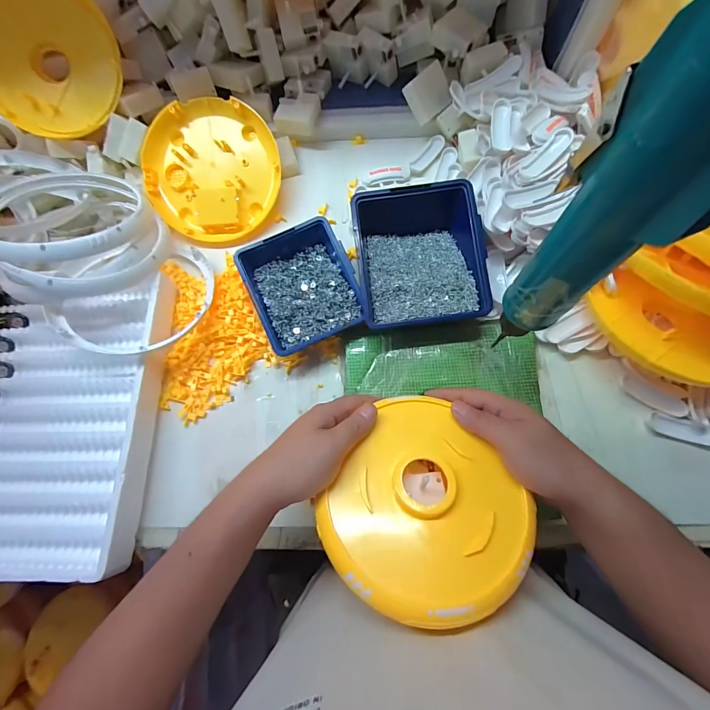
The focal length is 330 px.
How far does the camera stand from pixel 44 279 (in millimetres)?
347

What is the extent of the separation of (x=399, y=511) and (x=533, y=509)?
108 millimetres

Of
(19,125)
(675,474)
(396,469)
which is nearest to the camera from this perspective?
(396,469)

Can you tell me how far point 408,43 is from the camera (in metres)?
0.460

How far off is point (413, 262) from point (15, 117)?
0.562 m

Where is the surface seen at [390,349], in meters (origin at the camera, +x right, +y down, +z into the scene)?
(0.043, -0.007, 0.401)

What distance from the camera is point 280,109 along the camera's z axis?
0.482 m

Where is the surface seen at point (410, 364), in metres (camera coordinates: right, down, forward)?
(0.066, 0.012, 0.394)

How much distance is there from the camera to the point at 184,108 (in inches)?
17.54

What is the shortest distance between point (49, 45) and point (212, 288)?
0.407 metres

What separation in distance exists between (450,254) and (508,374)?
16.1 centimetres

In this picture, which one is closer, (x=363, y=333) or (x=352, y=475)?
(x=352, y=475)

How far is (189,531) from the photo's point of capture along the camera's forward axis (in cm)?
25.9

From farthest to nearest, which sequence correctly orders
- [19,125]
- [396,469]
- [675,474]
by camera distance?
[19,125] > [675,474] > [396,469]

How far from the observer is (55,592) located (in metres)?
0.719

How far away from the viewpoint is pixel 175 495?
0.387 metres

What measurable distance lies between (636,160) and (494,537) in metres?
0.250

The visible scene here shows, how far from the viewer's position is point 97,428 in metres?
0.494

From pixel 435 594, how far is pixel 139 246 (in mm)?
467

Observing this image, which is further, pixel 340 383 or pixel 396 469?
pixel 340 383

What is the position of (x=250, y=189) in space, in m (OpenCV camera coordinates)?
(-0.148, -0.235, 0.470)

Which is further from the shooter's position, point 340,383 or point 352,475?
point 340,383

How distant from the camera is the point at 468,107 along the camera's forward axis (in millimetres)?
437
